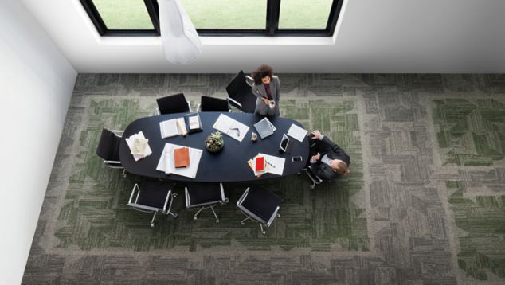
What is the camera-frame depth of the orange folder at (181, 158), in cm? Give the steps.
Edges: (181, 147), (181, 167)
Actual size parallel to the image plane ≈ 25.4 cm
Apparent size = 167 − 147 = 20 px
Focal length ≈ 380 px
Depth = focal length × actual size ÷ apparent size = 380 × 25.4 ÷ 20 = 482.6 cm
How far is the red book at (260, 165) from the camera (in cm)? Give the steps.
Edges: (260, 156), (260, 171)
Actual size parallel to the image plane ≈ 18.4 cm
Apparent size = 171 − 156 = 15 px
Depth = focal length × actual size ÷ apparent size = 380 × 18.4 ÷ 15 = 466.1 cm
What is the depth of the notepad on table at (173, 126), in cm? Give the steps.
Edges: (159, 129), (186, 126)
Actual size parallel to the image plane ≈ 34.0 cm
Apparent size = √((186 − 159)² + (129 − 126)²) = 27 px
Depth = focal length × actual size ÷ apparent size = 380 × 34.0 ÷ 27 = 478.5 cm
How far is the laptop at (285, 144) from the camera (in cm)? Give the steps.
Edges: (287, 135), (281, 152)
Actual size parallel to the image plane ≈ 23.0 cm
Apparent size = √((287 − 281)² + (152 − 135)²) = 18 px
Depth = focal length × actual size ÷ apparent size = 380 × 23.0 ÷ 18 = 485.6 cm
